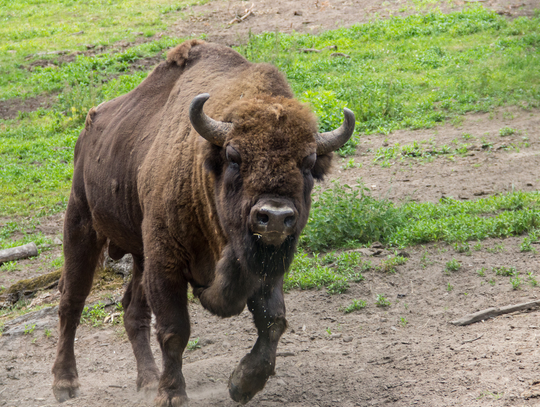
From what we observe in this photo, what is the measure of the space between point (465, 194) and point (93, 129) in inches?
216

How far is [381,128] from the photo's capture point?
67.6 feet

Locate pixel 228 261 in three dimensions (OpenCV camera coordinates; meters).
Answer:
(-0.29, 0.39, 7.86)

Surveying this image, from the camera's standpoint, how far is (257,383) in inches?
320

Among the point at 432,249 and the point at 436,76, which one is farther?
the point at 436,76

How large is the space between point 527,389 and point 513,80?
16.4 m

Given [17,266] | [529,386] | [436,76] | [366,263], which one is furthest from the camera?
[436,76]

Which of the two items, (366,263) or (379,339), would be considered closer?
(379,339)

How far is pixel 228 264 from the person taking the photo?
7.86 metres

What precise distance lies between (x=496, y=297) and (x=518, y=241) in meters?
2.01

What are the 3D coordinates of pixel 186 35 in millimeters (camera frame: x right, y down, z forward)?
(-2458, -4947, 33936)

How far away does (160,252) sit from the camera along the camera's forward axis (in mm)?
8560

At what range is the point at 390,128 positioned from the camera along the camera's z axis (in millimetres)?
20683

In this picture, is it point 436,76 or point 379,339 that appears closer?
point 379,339

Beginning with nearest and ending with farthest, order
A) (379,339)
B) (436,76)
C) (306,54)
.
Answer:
1. (379,339)
2. (436,76)
3. (306,54)

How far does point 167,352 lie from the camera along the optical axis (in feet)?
27.7

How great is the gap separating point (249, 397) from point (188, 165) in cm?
175

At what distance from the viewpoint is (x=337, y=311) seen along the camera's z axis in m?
11.2

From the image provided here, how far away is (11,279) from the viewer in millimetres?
16115

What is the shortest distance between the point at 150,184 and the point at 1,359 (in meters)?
3.54

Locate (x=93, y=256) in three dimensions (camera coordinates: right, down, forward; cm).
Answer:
(-177, 53, 1154)

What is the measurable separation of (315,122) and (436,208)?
21.1 ft

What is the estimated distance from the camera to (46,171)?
75.0ft
